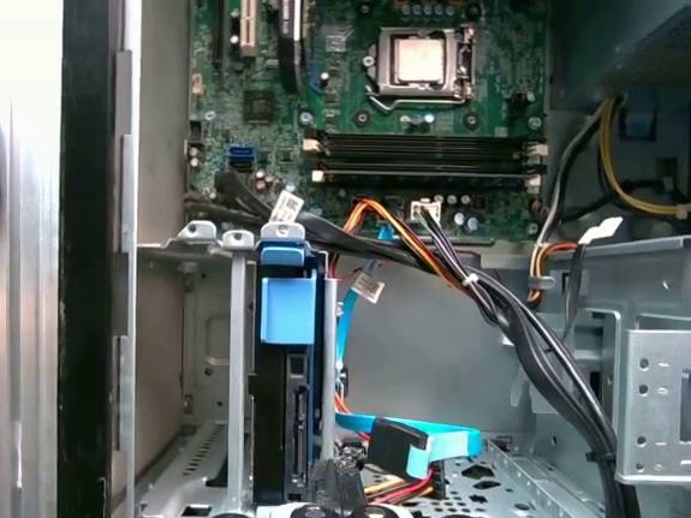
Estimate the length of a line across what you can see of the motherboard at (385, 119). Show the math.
Real span: about 24.2 cm
Edges: (190, 118), (545, 121)
Span in the image = sqrt((545 - 190)^2 + (121 - 118)^2) = 355 px
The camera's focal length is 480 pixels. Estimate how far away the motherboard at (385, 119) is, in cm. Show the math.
Distance = focal length * real span / span in the image = 480 * 24.2 / 355 = 32.7 cm
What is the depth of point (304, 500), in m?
0.194
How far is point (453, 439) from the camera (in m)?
0.148
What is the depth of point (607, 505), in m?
0.211
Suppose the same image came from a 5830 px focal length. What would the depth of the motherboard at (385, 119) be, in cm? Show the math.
Distance = focal length * real span / span in the image = 5830 * 24.2 / 355 = 397.4 cm
